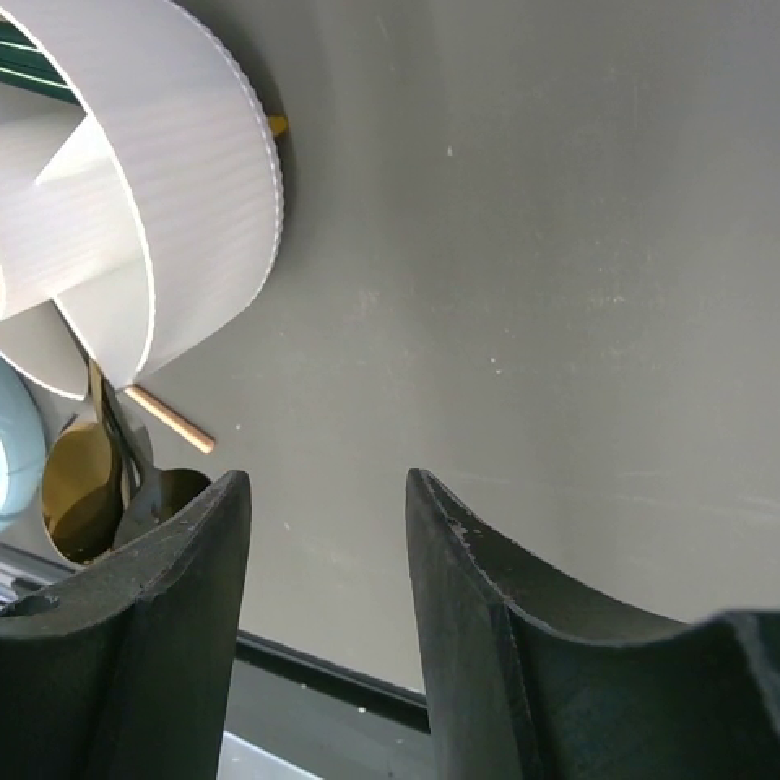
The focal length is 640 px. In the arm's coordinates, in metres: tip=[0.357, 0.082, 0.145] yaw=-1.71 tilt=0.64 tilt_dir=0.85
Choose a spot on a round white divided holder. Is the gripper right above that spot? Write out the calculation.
Round white divided holder: pixel (174, 130)
Spot straight below the gripper: (511, 301)
Offset right in the image ≈ -0.095 m
Offset up in the image ≈ 0.061 m
Image right, in the arm's axes = (cos(yaw), sin(yaw)) = (cos(-1.71), sin(-1.71)) = (-0.139, -0.990)
Image up, in the arm's axes = (-sin(yaw), cos(yaw)) = (0.990, -0.139)
Move = offset right * image right + offset up * image up = -0.095 * (-0.139, -0.990) + 0.061 * (0.990, -0.139) = (0.074, 0.086) m
Goal = tip + move = (0.357, 0.082) + (0.074, 0.086) = (0.431, 0.168) m
Distance to move = sqrt(0.074^2 + 0.086^2) = 0.113 m
Lined up (within 0.02 m)? 0.113 >= 0.02, so no
